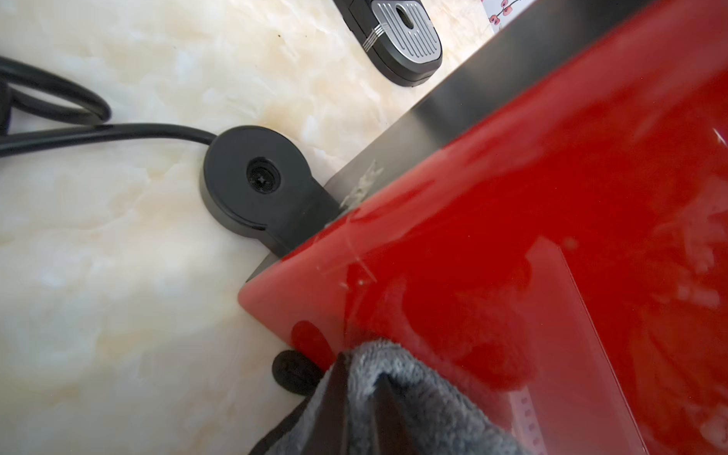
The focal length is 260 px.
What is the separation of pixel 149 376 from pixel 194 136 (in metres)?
0.111

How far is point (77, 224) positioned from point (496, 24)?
77.1 cm

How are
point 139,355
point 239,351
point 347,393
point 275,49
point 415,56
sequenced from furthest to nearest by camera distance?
1. point 415,56
2. point 275,49
3. point 239,351
4. point 139,355
5. point 347,393

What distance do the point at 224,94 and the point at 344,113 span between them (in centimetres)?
9.1

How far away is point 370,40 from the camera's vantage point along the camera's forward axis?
0.245 m

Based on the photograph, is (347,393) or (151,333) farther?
(151,333)

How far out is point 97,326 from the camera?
4.12 inches

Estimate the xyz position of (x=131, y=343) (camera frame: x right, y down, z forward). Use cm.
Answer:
(-9.8, 4.6, 10.9)

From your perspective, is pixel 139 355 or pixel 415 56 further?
pixel 415 56

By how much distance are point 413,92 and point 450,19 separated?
21.7 centimetres

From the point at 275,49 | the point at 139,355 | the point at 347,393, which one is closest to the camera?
the point at 347,393

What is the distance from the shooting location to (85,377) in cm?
10.0

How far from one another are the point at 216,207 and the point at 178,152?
4.0cm

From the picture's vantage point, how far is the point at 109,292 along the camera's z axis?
109 millimetres

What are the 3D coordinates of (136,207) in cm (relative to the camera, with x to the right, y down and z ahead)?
(-10.8, -0.9, 12.1)

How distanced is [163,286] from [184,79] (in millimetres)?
111

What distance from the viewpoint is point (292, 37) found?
0.669ft

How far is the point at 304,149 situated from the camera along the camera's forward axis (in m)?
0.183

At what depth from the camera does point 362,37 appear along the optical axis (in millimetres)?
247

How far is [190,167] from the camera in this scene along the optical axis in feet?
0.455

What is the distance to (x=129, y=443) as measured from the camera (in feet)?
0.336

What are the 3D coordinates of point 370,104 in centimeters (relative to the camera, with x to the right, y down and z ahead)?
(0.6, -10.8, 23.9)

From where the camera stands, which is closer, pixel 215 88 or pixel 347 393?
pixel 347 393
